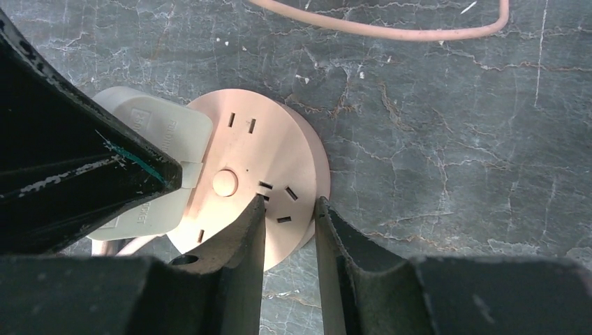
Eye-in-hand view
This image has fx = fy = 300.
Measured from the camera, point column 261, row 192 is 15.3 cm away.
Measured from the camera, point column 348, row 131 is 16.7 cm away.
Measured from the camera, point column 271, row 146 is 15.1 cm away.
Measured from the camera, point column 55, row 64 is 24.7 cm away.
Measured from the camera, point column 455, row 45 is 14.9 cm away.
